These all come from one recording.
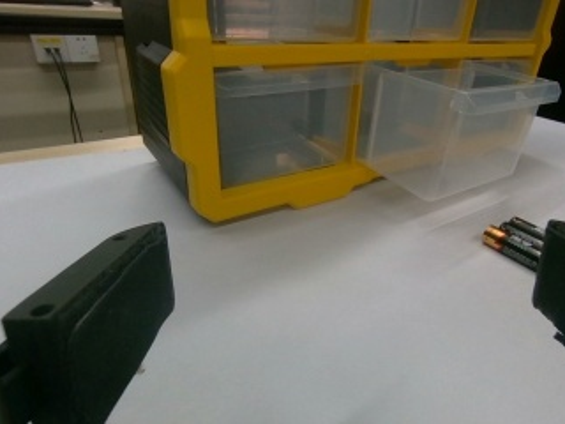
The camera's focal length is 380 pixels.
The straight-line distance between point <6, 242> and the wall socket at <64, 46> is 1075 mm.
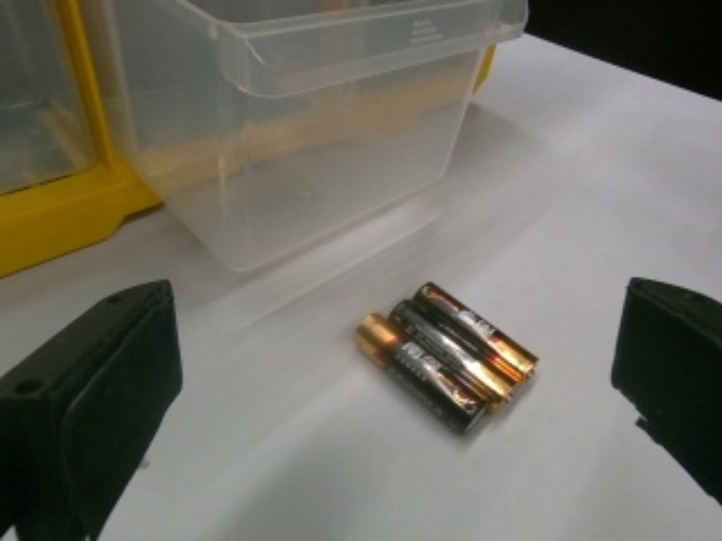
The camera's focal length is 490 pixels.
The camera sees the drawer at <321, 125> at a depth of 141 mm.
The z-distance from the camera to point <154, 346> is 81 mm.
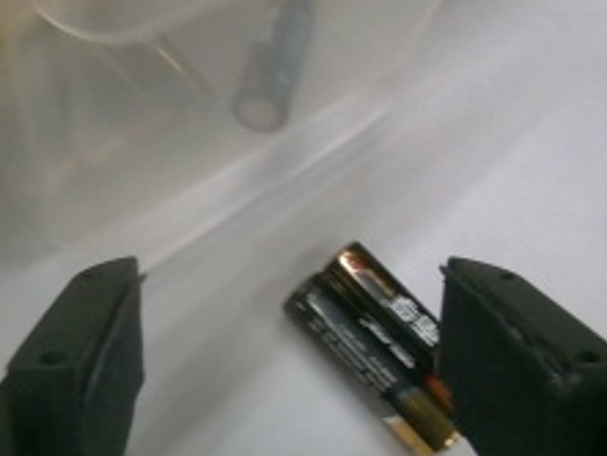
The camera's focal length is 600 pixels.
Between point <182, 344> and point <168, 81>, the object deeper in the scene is point <182, 344>.
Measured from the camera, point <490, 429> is 89 mm away.
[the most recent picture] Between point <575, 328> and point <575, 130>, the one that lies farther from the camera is point <575, 130>.
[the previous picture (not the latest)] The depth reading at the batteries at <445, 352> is 169 mm.
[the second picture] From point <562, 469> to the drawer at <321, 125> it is 130 mm.
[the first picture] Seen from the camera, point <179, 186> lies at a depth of 303 mm.
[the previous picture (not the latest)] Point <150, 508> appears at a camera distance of 128 mm.
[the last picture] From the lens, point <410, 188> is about 185 mm away.
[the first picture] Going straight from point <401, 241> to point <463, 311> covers 71 mm.
